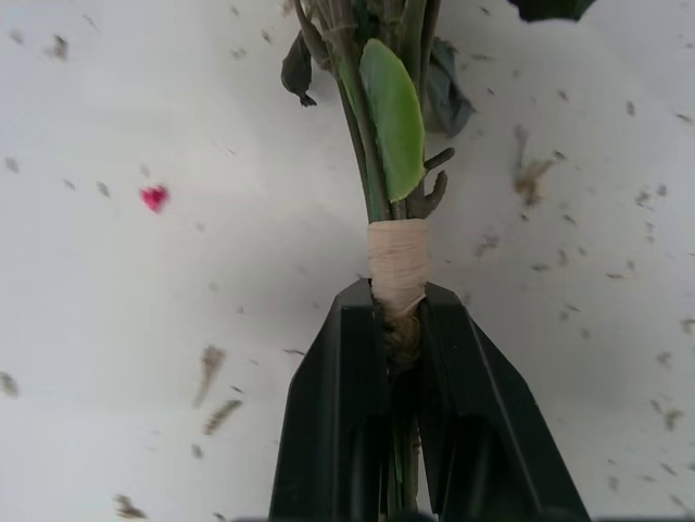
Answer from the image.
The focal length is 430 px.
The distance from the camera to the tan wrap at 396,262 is 8.3 centimeters.
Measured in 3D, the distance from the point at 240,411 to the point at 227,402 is 0.4 centimeters.
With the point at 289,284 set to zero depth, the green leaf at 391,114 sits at -3.9 centimeters.
